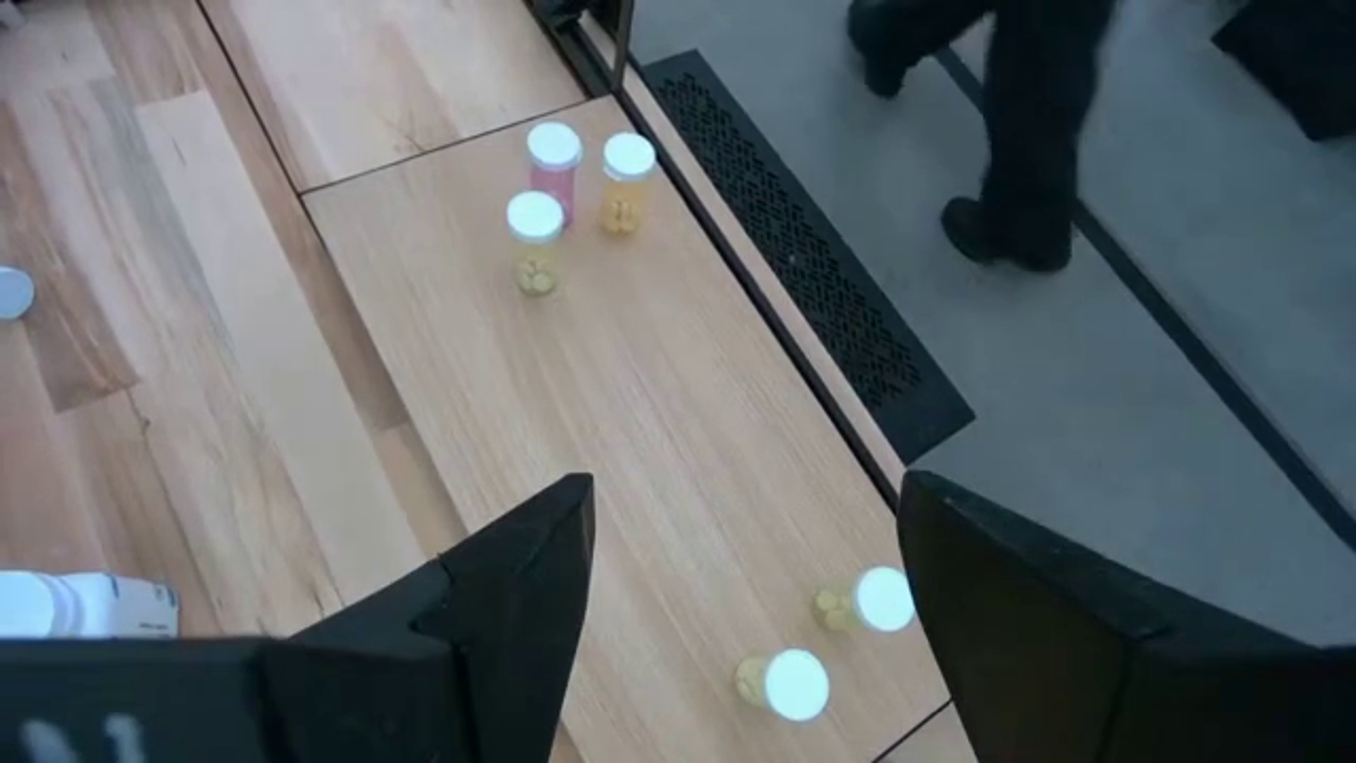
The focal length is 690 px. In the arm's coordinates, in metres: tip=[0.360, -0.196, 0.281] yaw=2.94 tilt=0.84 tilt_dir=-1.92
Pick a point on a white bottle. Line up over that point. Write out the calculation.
White bottle: pixel (92, 605)
Where the gripper would land: (625, 653)
Error right in the picture ≈ -0.219 m
Error up in the picture ≈ 0.010 m
Picture right, in the arm's axes = (cos(yaw), sin(yaw)) = (cos(2.94), sin(2.94)) = (-0.980, 0.200)
Picture up, in the arm's axes = (-sin(yaw), cos(yaw)) = (-0.200, -0.980)
Move = error right × picture right + error up × picture up = -0.219 × (-0.980, 0.200) + 0.010 × (-0.200, -0.980) = (0.213, -0.054) m
Goal = tip + move = (0.360, -0.196) + (0.213, -0.054) = (0.573, -0.250) m
Distance to move = √(0.213² + (-0.054)²) = 0.220 m
Already lined up (within 0.02 m)? 0.220 ≥ 0.02, so no
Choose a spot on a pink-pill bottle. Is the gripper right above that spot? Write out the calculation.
Pink-pill bottle: pixel (554, 140)
Where the gripper would land: (625, 653)
Error right in the picture ≈ -0.054 m
Error up in the picture ≈ 0.236 m
Picture right, in the arm's axes = (cos(yaw), sin(yaw)) = (cos(2.94), sin(2.94)) = (-0.980, 0.200)
Picture up, in the arm's axes = (-sin(yaw), cos(yaw)) = (-0.200, -0.980)
Move = error right × picture right + error up × picture up = -0.054 × (-0.980, 0.200) + 0.236 × (-0.200, -0.980) = (0.006, -0.242) m
Goal = tip + move = (0.360, -0.196) + (0.006, -0.242) = (0.366, -0.438) m
Distance to move = √(0.006² + (-0.242)²) = 0.242 m
Lined up (within 0.02 m)? 0.242 ≥ 0.02, so no
